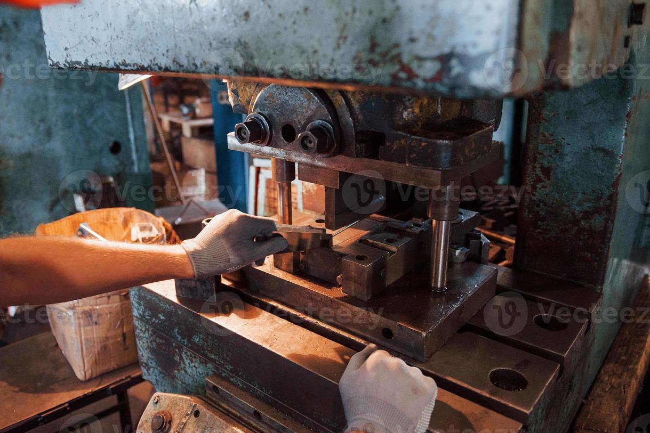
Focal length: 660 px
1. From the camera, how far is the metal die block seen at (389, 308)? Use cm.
Somewhere near 79.8 cm.
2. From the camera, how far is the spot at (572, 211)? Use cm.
Somewhere near 88.1 cm.
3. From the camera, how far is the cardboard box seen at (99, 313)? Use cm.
Somewhere near 128.3 cm.
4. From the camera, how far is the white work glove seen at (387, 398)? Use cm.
Somewhere near 69.6 cm.
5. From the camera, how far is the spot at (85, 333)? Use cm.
Somewhere near 126.1 cm.
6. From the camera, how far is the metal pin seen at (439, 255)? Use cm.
Somewhere near 80.5 cm.
